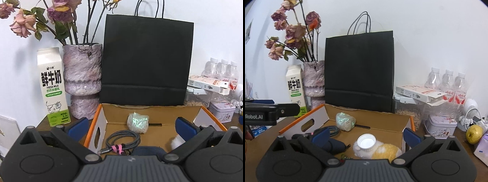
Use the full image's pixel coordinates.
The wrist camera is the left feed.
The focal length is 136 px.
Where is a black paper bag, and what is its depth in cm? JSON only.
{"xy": [147, 62], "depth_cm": 37.0}
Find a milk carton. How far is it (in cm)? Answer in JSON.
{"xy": [52, 87], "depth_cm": 33.1}
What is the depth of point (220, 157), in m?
0.05
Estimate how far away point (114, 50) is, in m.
0.36
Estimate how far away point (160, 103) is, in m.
0.40
